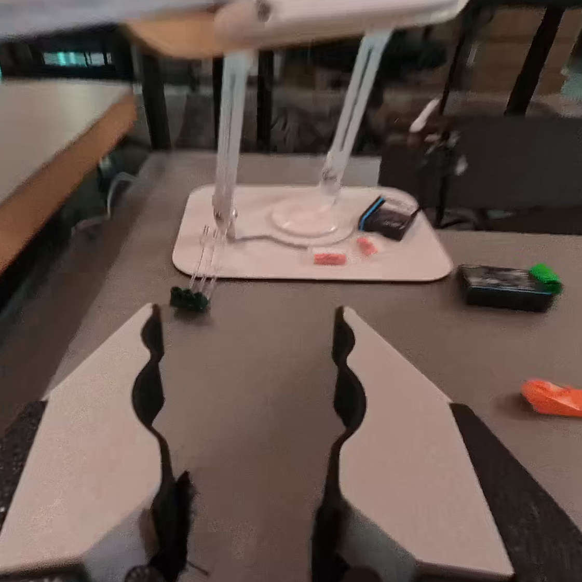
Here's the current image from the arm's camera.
how far away is the grey table @ (290, 392) from the camera in this shot
(in m) Reply in plain English. Answer: Looks like 0.241m.
Could you estimate how far the spot at (549, 159) is from the camera in m? Reply in plain English. Answer: Estimated at 0.505m.
Give me the range from the camera to the spot at (548, 106). (in m) Reply in plain English. Answer: That's 3.618m.
What's the distance between the grey table @ (290, 392) and the spot at (156, 127) in m? Reply in plain English. Answer: I get 0.421m.
